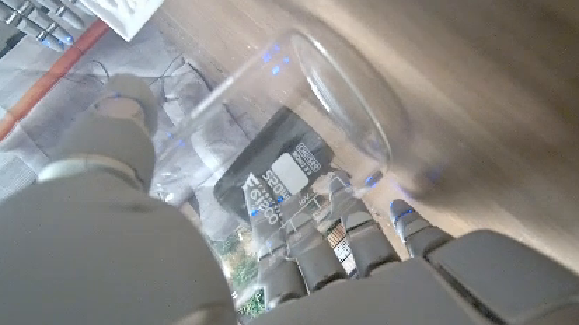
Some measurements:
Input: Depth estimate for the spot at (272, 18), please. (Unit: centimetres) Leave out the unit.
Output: 14.4
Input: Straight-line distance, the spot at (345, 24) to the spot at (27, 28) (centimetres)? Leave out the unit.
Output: 51.2
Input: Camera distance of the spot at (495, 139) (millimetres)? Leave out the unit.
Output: 79
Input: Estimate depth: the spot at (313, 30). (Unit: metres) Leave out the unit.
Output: 0.118
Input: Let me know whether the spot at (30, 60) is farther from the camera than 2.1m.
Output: no
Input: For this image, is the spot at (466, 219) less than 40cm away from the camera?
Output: yes
